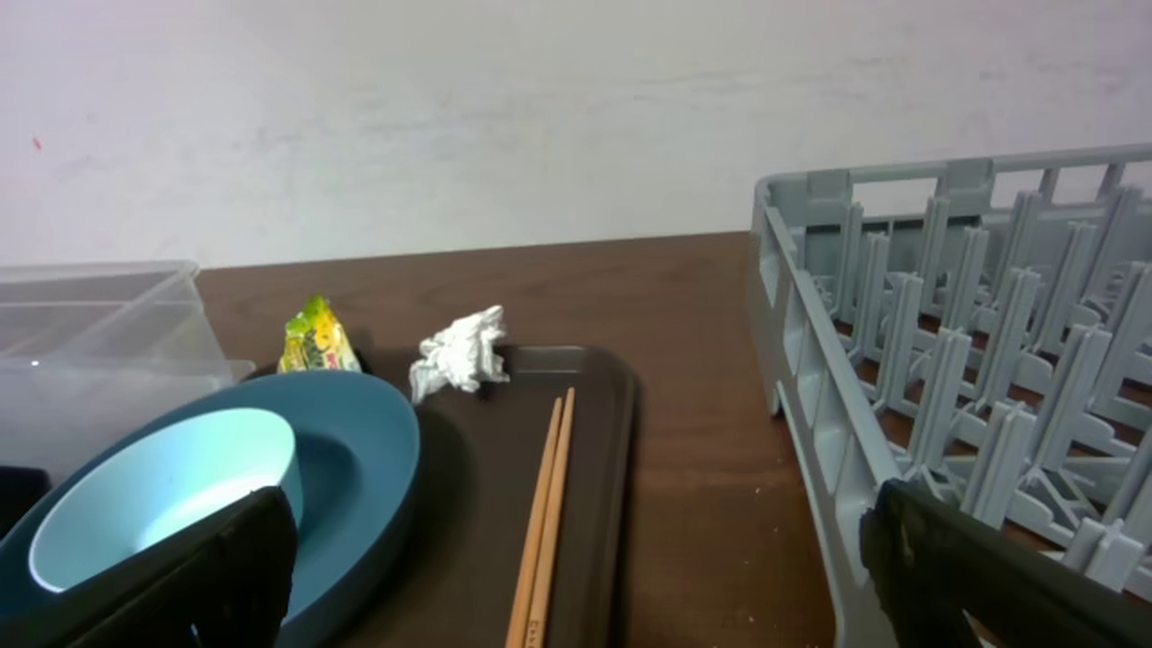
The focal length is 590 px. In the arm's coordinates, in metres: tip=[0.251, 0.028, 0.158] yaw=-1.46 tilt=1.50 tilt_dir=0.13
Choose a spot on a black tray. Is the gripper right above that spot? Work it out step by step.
Black tray: pixel (441, 602)
Spot straight below the gripper: below the picture
Gap right in the picture ≈ -0.087 m
Gap up in the picture ≈ 0.107 m
Picture right, in the arm's axes = (cos(yaw), sin(yaw)) = (cos(-1.46), sin(-1.46)) = (0.111, -0.994)
Picture up, in the arm's axes = (-sin(yaw), cos(yaw)) = (0.994, 0.111)
Move = gap right × picture right + gap up × picture up = -0.087 × (0.111, -0.994) + 0.107 × (0.994, 0.111) = (0.097, 0.098) m
New position = tip + move = (0.251, 0.028) + (0.097, 0.098) = (0.348, 0.126) m
Distance to move = √(0.097² + 0.098²) = 0.138 m
Lined up (within 0.02 m)? 0.138 ≥ 0.02, so no
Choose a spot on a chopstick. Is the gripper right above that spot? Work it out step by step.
Chopstick: pixel (537, 558)
Spot straight below the gripper: below the picture
Gap right in the picture ≈ -0.042 m
Gap up in the picture ≈ 0.124 m
Picture right, in the arm's axes = (cos(yaw), sin(yaw)) = (cos(-1.46), sin(-1.46)) = (0.111, -0.994)
Picture up, in the arm's axes = (-sin(yaw), cos(yaw)) = (0.994, 0.111)
Move = gap right × picture right + gap up × picture up = -0.042 × (0.111, -0.994) + 0.124 × (0.994, 0.111) = (0.119, 0.056) m
New position = tip + move = (0.251, 0.028) + (0.119, 0.056) = (0.370, 0.084) m
Distance to move = √(0.119² + 0.056²) = 0.132 m
Lined up (within 0.02 m)? 0.132 ≥ 0.02, so no
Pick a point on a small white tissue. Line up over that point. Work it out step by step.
Small white tissue: pixel (458, 362)
Spot straight below the gripper: below the picture
Gap right in the picture ≈ -0.102 m
Gap up in the picture ≈ 0.274 m
Picture right, in the arm's axes = (cos(yaw), sin(yaw)) = (cos(-1.46), sin(-1.46)) = (0.111, -0.994)
Picture up, in the arm's axes = (-sin(yaw), cos(yaw)) = (0.994, 0.111)
Move = gap right × picture right + gap up × picture up = -0.102 × (0.111, -0.994) + 0.274 × (0.994, 0.111) = (0.261, 0.132) m
New position = tip + move = (0.251, 0.028) + (0.261, 0.132) = (0.512, 0.160) m
Distance to move = √(0.261² + 0.132²) = 0.292 m
Lined up before the move (within 0.02 m)? 0.292 ≥ 0.02, so no
